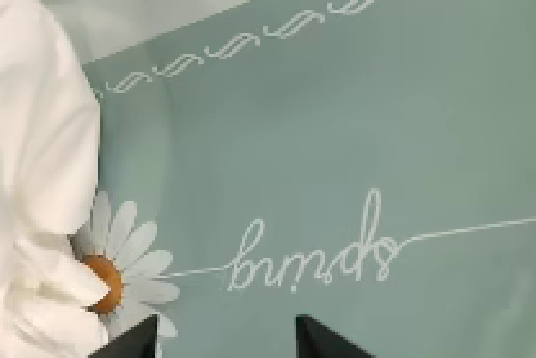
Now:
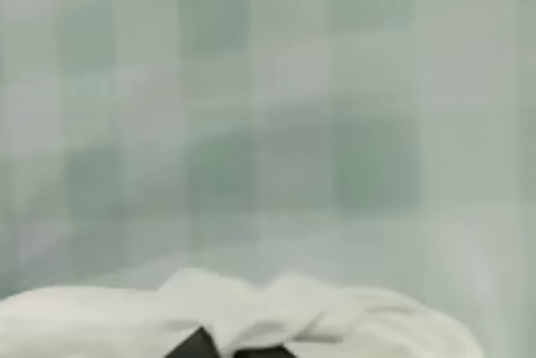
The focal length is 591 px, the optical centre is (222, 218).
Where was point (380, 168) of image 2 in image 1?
out of view
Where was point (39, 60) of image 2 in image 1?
out of view
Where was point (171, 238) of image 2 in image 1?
out of view
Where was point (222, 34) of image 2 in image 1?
out of view
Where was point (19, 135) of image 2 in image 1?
out of view
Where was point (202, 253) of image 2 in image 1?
out of view
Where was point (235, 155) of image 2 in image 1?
out of view
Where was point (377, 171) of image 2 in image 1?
out of view
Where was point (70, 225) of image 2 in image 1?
out of view
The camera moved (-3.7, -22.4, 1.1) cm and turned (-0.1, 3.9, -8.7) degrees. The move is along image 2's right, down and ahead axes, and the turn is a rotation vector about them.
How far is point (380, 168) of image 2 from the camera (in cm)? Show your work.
Same point in image 1: out of view, so can't triangulate
Depth by eye ≈ 27.5 cm
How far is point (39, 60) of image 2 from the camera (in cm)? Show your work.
Same point in image 1: out of view, so can't triangulate
Depth by eye ≈ 35.2 cm
